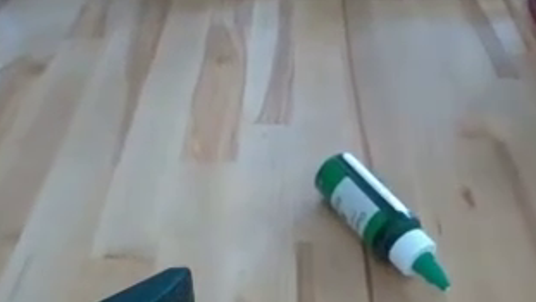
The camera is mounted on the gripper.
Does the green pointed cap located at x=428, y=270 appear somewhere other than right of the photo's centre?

no

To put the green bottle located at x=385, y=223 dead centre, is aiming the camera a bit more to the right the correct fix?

yes

